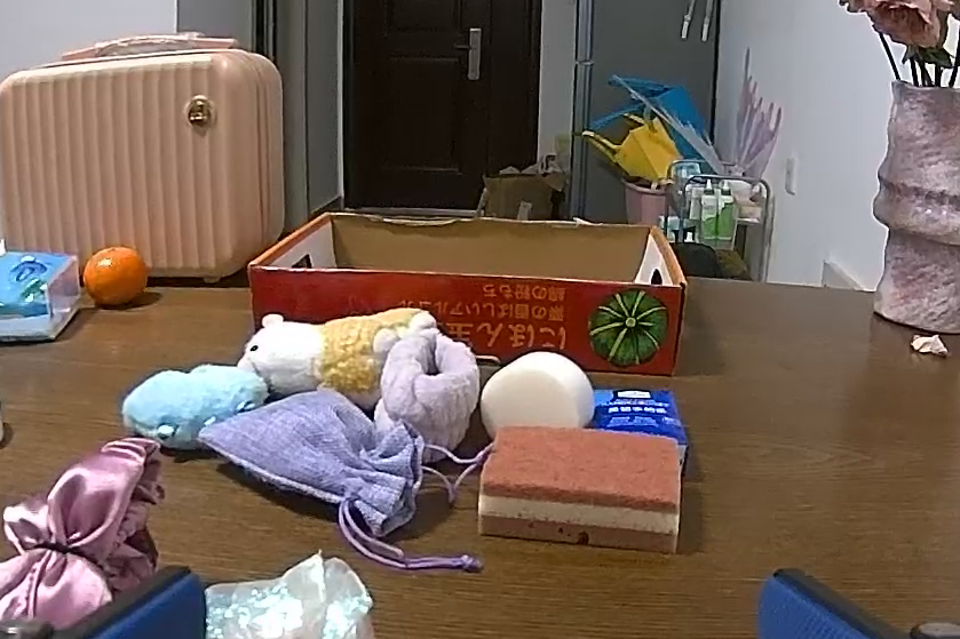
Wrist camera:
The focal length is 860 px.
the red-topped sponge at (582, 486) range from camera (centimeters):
41
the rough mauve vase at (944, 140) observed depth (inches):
27
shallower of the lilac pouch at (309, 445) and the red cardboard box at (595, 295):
lilac pouch
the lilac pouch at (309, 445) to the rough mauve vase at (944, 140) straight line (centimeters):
64
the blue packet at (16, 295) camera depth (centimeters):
66
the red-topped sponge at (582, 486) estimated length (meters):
0.10
